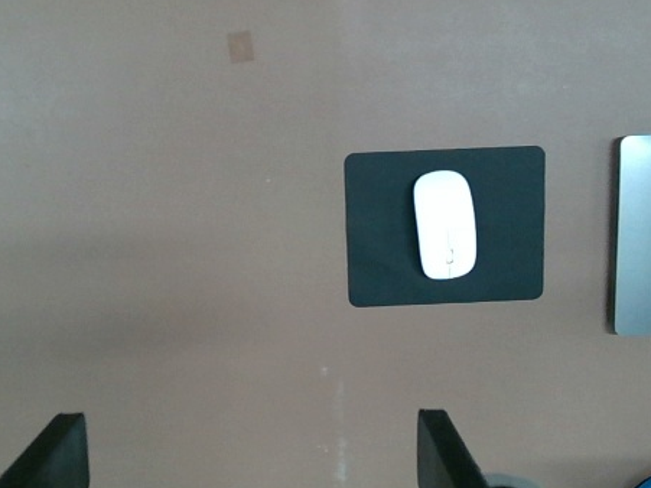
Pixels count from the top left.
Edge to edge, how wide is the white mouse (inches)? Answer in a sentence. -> That'd be about 2.3 inches.
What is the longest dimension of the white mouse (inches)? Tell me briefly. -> Estimated 4.5 inches.
